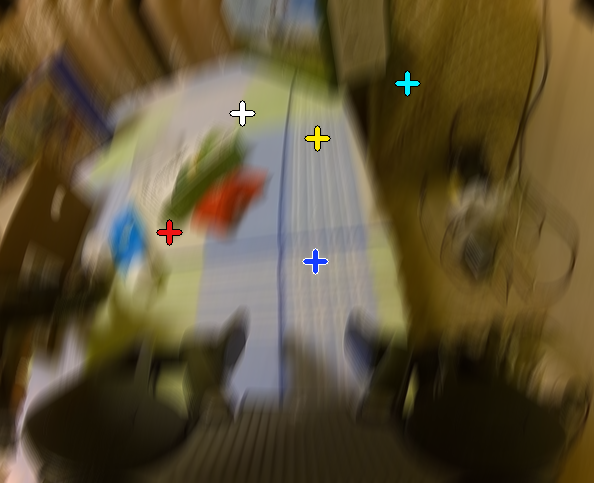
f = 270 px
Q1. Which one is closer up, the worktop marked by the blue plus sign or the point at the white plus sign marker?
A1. The worktop marked by the blue plus sign is closer to the camera.

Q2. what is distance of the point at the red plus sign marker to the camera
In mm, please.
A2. The point at the red plus sign marker sits about 272 mm away.

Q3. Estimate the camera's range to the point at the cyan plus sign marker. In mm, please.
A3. Depth: 424 mm.

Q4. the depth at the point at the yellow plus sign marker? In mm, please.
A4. About 291 mm from the camera.

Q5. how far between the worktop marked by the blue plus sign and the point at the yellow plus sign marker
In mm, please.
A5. Somewhere around 151 mm.

